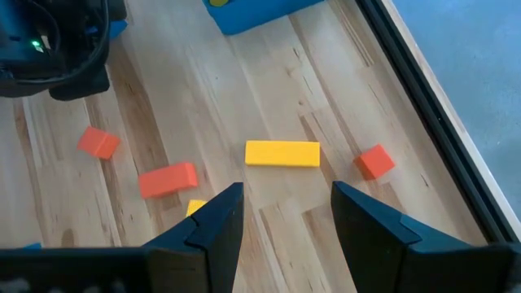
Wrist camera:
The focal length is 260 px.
Operator: Planning a pinch grasp on the red-orange cube at 374,161: how wide is it?
Robot: 3.6 centimeters
Operator: Please tell me the depth of the yellow bar at 283,153 as seen from the camera.
Robot: 32.2 centimeters
